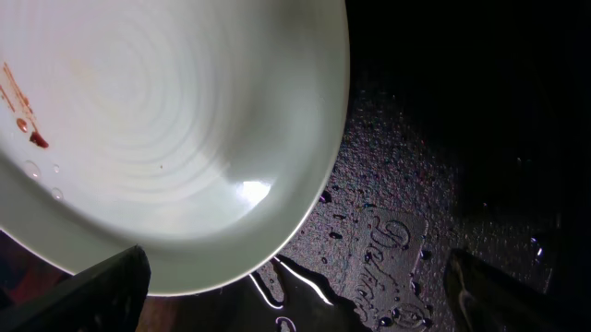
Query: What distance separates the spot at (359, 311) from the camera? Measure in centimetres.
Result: 13.7
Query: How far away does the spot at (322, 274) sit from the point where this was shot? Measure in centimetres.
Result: 13.5
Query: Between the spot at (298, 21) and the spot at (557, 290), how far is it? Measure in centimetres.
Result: 13.7
